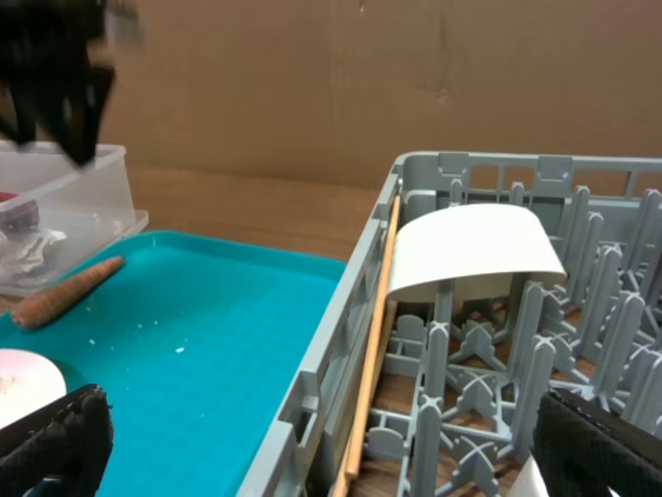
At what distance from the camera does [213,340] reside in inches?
14.82

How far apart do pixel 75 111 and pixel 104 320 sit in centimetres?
19.9

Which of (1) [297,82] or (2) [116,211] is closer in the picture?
(2) [116,211]

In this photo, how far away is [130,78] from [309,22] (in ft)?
1.139

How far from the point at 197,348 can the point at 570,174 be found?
14.76 inches

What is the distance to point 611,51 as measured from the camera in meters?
0.476

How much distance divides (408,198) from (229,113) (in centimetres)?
36.0

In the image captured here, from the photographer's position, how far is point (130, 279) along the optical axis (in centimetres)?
46.6

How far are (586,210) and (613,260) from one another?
0.383ft

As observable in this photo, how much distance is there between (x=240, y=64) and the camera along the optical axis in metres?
0.643

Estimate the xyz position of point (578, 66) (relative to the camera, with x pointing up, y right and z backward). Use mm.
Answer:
(199, 272, -493)

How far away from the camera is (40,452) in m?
0.071

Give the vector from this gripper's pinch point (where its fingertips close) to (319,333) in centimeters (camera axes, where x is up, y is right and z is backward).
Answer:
(-0.8, -0.4, -13.2)

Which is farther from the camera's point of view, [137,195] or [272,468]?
[137,195]

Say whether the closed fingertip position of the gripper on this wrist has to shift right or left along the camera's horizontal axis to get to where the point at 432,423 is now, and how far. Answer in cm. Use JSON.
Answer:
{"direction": "right", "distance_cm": 4.6}

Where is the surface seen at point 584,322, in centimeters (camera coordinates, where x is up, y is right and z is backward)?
(-5.5, 18.8, -33.5)

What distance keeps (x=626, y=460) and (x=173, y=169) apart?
31.36 inches

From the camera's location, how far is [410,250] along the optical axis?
29.7 cm

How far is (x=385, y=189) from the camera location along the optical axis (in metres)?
0.387

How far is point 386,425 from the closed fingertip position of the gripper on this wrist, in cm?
20.3

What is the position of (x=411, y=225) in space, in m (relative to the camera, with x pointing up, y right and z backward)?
(0.016, 0.056, -0.312)

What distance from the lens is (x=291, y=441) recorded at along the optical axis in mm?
181

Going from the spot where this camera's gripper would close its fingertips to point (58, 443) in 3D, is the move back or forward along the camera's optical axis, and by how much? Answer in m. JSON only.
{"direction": "back", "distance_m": 0.019}

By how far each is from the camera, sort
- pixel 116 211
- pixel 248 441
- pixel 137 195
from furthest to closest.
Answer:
pixel 137 195
pixel 116 211
pixel 248 441

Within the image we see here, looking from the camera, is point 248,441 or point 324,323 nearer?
point 324,323

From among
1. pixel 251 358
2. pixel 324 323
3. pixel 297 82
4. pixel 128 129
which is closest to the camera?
pixel 324 323

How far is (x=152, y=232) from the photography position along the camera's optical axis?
1.727 feet
